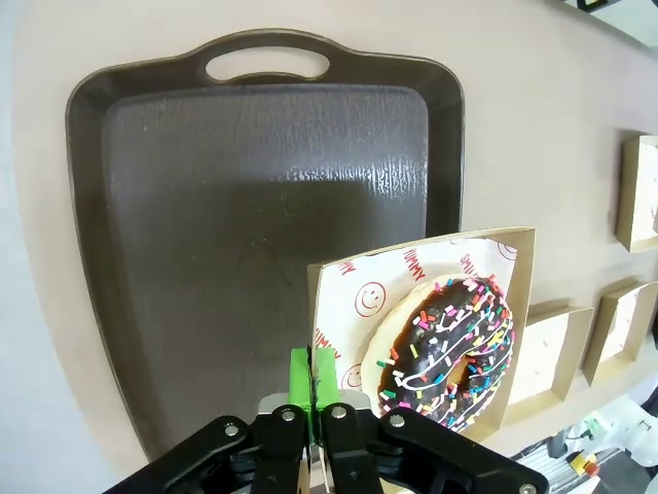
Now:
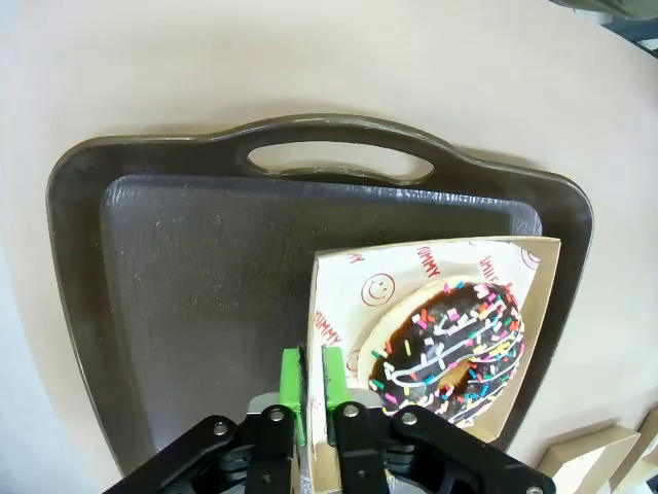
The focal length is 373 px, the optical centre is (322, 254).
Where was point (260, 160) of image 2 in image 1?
[214, 70]
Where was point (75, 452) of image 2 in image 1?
[73, 381]
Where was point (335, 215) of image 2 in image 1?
[269, 106]
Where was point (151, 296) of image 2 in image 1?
[140, 188]
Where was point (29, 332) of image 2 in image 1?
[34, 252]
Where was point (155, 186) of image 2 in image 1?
[142, 103]
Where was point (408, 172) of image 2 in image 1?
[315, 70]
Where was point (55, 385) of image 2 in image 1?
[55, 302]
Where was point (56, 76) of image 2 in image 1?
[65, 41]
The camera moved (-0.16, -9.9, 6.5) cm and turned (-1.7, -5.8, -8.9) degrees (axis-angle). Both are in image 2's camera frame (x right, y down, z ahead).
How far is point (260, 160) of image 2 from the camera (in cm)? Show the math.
In image 1: (214, 70)
Lens distortion: too large to triangulate
Estimated depth ≈ 17.7 cm
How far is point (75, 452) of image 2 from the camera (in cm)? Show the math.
In image 1: (73, 381)
Lens distortion: too large to triangulate
Estimated depth ≈ 24.5 cm
